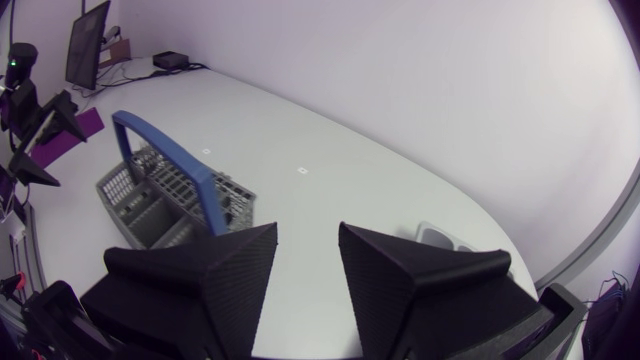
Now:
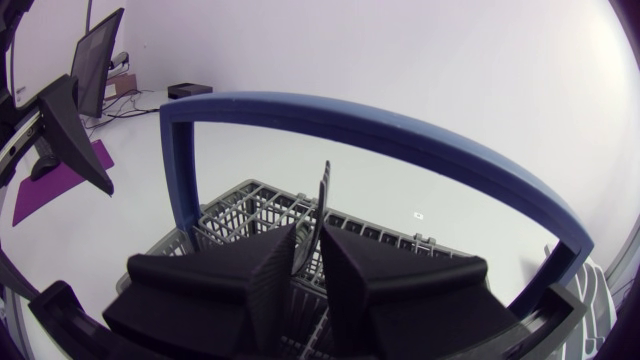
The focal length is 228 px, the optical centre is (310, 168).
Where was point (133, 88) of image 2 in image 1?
[125, 55]
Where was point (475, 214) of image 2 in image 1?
[368, 179]
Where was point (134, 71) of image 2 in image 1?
[128, 36]
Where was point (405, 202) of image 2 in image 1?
[298, 159]
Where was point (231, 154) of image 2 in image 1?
[184, 117]
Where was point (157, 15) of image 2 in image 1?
out of view
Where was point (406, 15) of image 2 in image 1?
out of view
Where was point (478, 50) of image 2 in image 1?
[402, 29]
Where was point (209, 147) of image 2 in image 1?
[171, 111]
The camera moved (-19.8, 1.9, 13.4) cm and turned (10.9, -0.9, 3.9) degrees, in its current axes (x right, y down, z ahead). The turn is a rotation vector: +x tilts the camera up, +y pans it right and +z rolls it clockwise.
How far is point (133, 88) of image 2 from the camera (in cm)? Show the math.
In image 1: (125, 55)
Lens distortion: too large to triangulate
Depth ≈ 147.0 cm
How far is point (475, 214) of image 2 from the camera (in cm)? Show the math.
In image 1: (368, 179)
Lens distortion: too large to triangulate
Depth ≈ 38.4 cm
